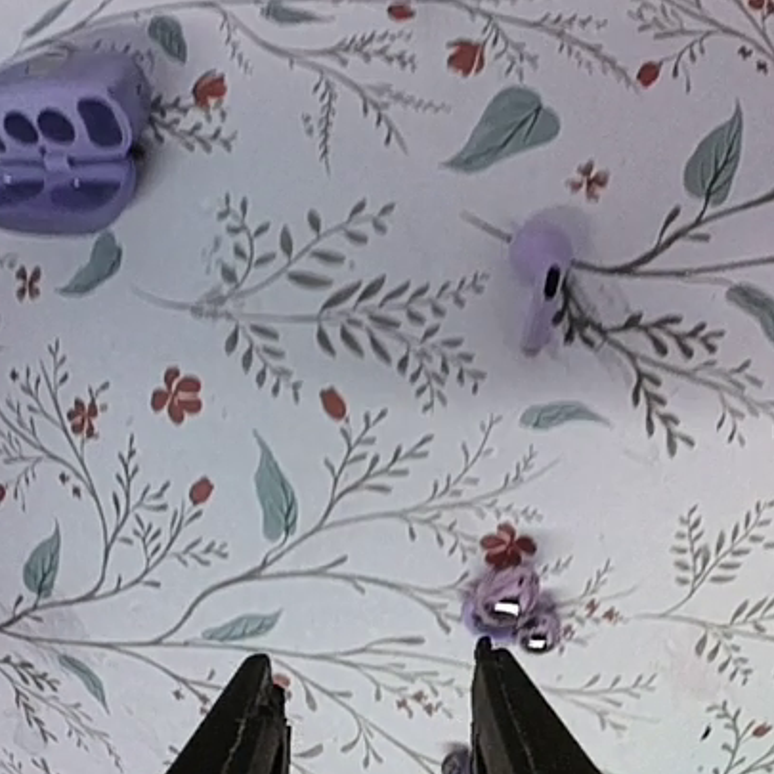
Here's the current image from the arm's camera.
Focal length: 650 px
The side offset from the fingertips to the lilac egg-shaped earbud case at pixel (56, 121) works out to 9 centimeters left.
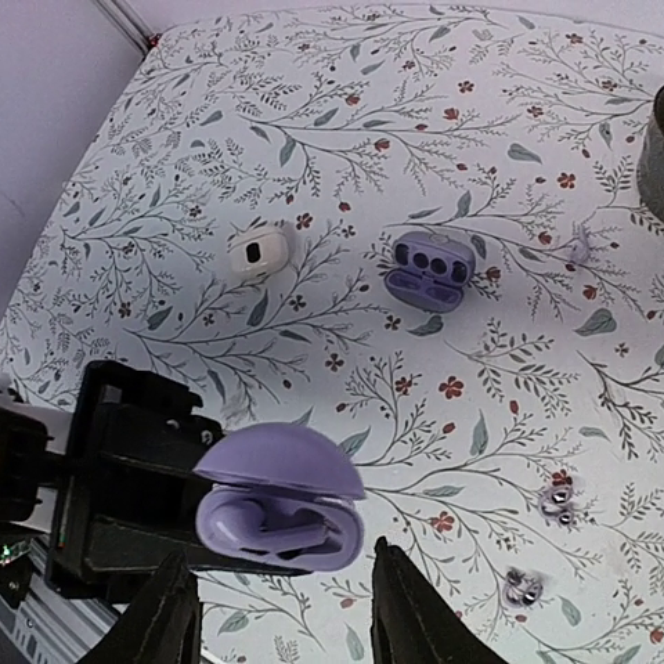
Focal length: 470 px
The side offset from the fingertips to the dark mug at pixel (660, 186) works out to 28 centimeters right.
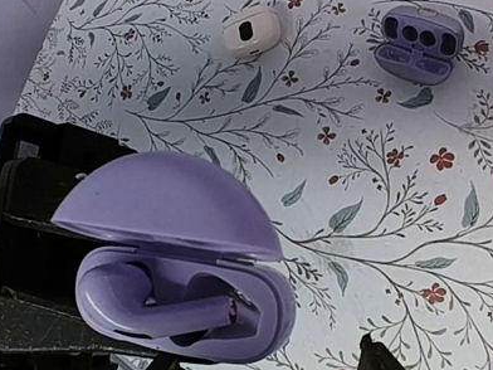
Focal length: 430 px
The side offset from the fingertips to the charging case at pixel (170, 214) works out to 2 centimeters left.
